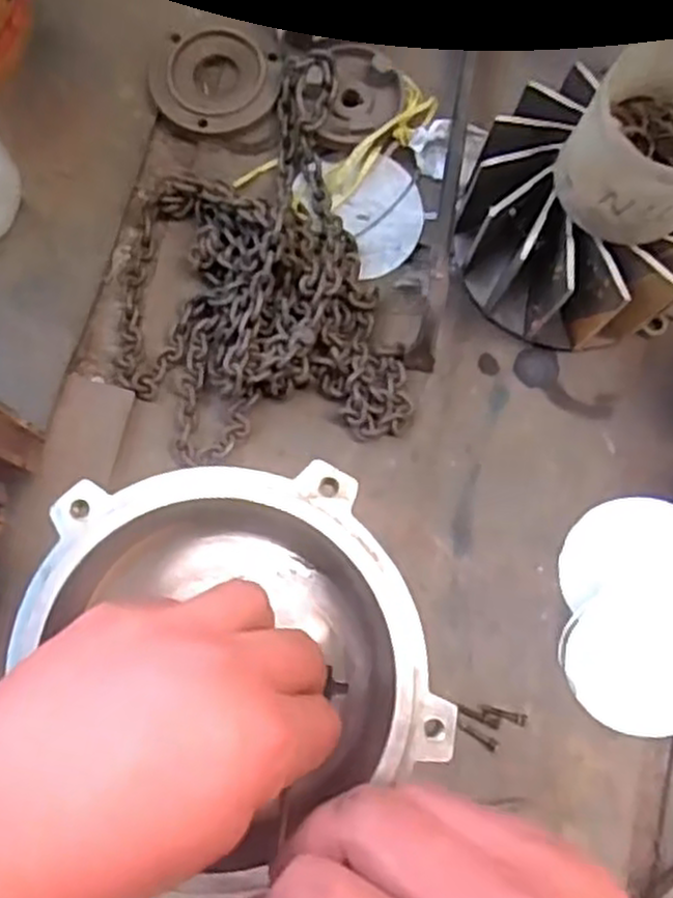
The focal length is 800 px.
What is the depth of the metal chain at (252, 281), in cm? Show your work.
Edges: (327, 59), (180, 463)
Real size ≈ 39.5 cm
Size in the image = √((327 − 180)² + (463 − 59)²) = 430 px
Distance from the camera = focal length × real size / size in the image = 800 × 39.5 / 430 = 73.5 cm
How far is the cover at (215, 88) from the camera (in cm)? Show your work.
Edges: (148, 81), (281, 81)
Real size ≈ 13.2 cm
Size in the image = 281 − 148 = 133 px
Distance from the camera = focal length × real size / size in the image = 800 × 13.2 / 133 = 79.4 cm
